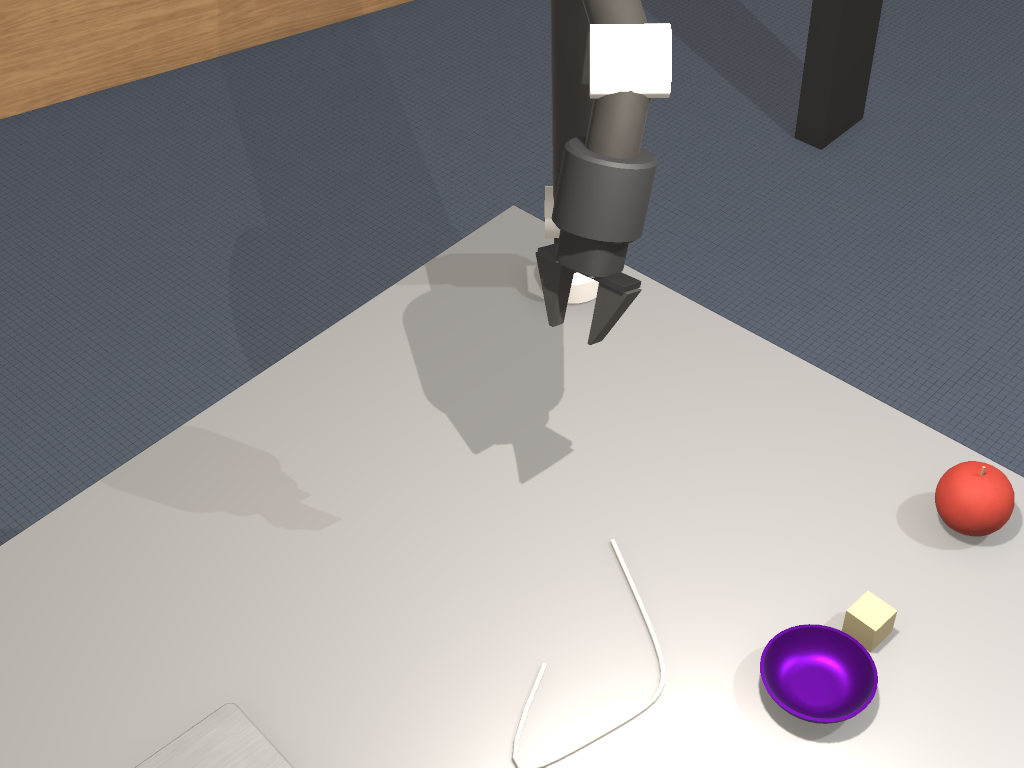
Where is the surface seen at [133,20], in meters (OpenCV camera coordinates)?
(-0.868, -0.834, 3.206)

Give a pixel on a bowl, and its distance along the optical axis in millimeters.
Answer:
(818, 673), 1182 millimeters

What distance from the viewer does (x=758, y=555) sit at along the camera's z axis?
1.28 meters

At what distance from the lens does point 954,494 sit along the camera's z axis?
125.8 cm

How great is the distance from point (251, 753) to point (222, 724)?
0.128 ft

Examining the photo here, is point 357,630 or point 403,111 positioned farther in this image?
point 403,111

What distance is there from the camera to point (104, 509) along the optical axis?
1344 mm

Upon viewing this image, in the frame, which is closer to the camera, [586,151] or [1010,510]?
[586,151]

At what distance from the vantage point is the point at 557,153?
4.578 ft

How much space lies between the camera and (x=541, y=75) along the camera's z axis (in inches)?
128.54

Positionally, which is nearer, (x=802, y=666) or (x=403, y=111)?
(x=802, y=666)

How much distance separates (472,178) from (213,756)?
199.1 cm

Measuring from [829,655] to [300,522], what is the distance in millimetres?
500

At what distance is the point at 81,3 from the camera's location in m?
3.12

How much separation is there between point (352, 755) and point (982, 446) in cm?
155.1

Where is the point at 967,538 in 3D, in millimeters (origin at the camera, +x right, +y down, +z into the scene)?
(420, 142, 1289)

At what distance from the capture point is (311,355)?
1.50 m

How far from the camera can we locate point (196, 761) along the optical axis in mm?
1128
